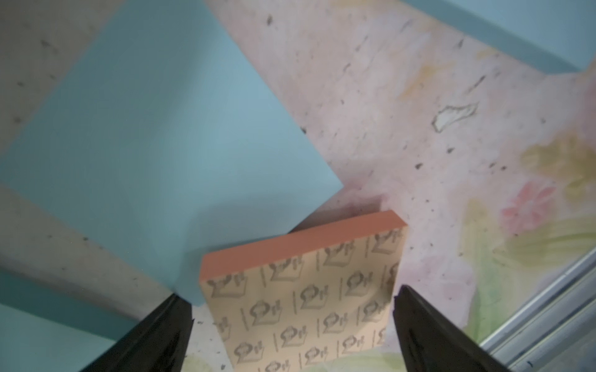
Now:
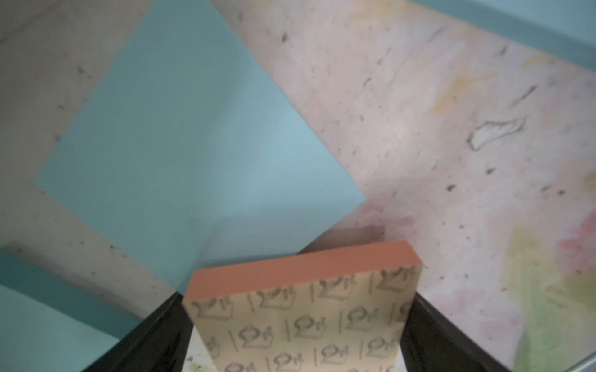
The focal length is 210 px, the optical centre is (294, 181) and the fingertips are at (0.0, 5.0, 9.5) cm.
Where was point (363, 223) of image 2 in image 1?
[344, 201]
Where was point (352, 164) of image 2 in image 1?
[334, 146]
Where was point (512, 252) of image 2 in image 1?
[466, 221]
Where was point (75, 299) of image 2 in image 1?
[45, 297]
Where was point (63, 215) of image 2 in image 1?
[26, 207]
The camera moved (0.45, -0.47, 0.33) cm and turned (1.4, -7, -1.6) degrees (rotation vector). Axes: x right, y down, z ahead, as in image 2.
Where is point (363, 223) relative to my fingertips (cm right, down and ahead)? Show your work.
In image 1: (344, 201)
Lens distortion: small
Without the rotation = (344, 201) rotated by (-1.4, 7, 1.6) degrees = (372, 209)
Disparity in y = 209 - 223 = -14 px
Pixels from centre = 209 - 181 = 28 px
Depth = (focal length * move down - pixels from centre * move ahead) / disparity = (210 * (-0.47) - 28 * 0.33) / (-14) = (-98.7 - 9.24) / (-14) = -107.94 / (-14) = 7.7 cm
Right of the camera = (x - centre x) * depth / focal length = (363 - 294) * 7.7 / 210 = 2.5 cm
Down from the camera = (y - centre y) * depth / focal length = (223 - 181) * 7.7 / 210 = 1.5 cm
From the fingertips = (right, down, depth) - fingertips = (2.5, 1.5, 7.7) - (0.0, 5.0, 9.5) = (2.5, -3.5, -1.8) cm
Between the fingers? no
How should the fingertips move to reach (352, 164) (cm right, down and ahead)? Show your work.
In image 1: (334, 146)
Lens distortion: small, but non-square pixels can throw off triangulation
Depth by eye ≈ 7.6 cm
Right of the camera = (x - centre x) * depth / focal length = (352 - 294) * 7.6 / 210 = 2.1 cm
Down from the camera = (y - centre y) * depth / focal length = (164 - 181) * 7.6 / 210 = -0.6 cm
From the fingertips = (right, down, depth) - fingertips = (2.1, -0.6, 7.6) - (0.0, 5.0, 9.5) = (2.1, -5.6, -1.9) cm
Between the fingers? no
